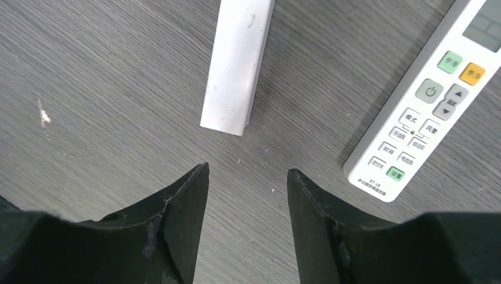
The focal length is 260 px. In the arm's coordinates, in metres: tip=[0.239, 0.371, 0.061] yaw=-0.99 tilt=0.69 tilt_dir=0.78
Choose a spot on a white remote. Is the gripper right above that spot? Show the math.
White remote: at (456, 64)
Spot straight below the gripper: (257, 153)
Gap right in the picture: about 0.115 m
Gap up in the picture: about 0.062 m
Picture right, in the arm's axes = (cos(yaw), sin(yaw)) = (cos(-0.99), sin(-0.99)) = (0.549, -0.836)
Picture up, in the arm's axes = (-sin(yaw), cos(yaw)) = (0.836, 0.549)
Move = gap right * picture right + gap up * picture up = 0.115 * (0.549, -0.836) + 0.062 * (0.836, 0.549) = (0.115, -0.062) m
Target = tip + move = (0.239, 0.371) + (0.115, -0.062) = (0.354, 0.309) m
Length of the move = sqrt(0.115^2 + (-0.062)^2) = 0.131 m
Lined up (within 0.02 m)? 0.131 >= 0.02, so no
